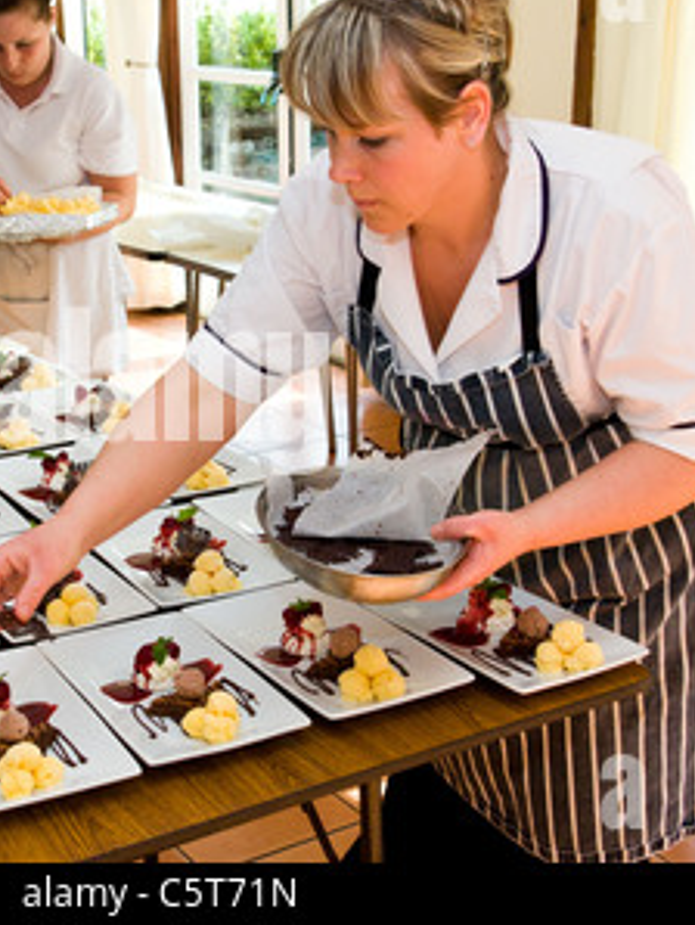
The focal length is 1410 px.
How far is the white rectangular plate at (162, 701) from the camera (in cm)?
158.2
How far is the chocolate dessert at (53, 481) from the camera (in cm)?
222.9
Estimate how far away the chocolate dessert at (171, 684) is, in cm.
155.6
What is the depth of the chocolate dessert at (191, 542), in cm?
192.3
